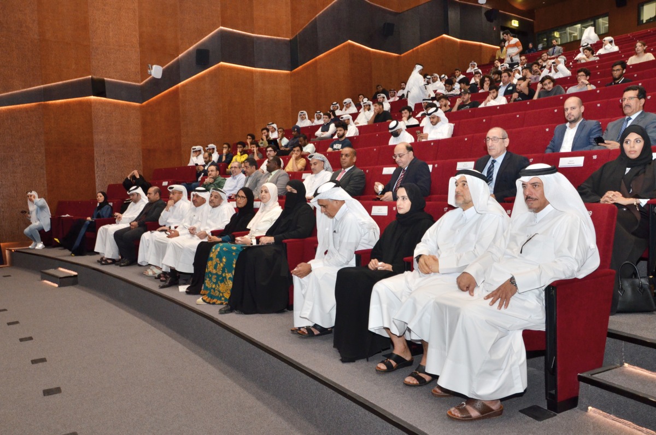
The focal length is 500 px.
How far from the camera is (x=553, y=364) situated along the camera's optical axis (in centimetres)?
191

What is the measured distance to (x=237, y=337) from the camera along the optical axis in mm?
3094

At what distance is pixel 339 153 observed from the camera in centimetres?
594

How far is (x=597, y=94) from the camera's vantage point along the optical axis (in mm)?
4906

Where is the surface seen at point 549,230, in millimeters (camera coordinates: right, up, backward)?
(954, -54, -2145)

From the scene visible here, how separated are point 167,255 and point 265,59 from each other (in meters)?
7.77

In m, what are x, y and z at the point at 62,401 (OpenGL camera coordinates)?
(-1.46, -1.01, -2.74)

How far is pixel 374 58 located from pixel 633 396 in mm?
11466

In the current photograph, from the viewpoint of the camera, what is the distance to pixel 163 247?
5125 millimetres

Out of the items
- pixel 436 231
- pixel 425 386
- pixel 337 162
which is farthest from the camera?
pixel 337 162

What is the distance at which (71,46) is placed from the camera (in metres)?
9.61

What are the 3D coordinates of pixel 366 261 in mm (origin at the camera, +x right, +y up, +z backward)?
(237, -272, -3064)

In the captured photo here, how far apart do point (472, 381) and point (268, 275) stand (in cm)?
198

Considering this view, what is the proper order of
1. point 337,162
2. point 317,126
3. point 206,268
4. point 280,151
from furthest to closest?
point 317,126, point 280,151, point 337,162, point 206,268

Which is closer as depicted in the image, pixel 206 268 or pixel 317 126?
pixel 206 268

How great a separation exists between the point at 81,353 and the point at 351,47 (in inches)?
381

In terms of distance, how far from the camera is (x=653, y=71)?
17.5ft

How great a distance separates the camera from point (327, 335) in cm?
307

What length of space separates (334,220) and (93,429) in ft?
5.82

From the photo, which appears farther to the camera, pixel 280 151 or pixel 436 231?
pixel 280 151

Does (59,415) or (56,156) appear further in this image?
(56,156)

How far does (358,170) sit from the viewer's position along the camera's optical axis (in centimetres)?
475

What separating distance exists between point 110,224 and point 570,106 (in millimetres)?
5895
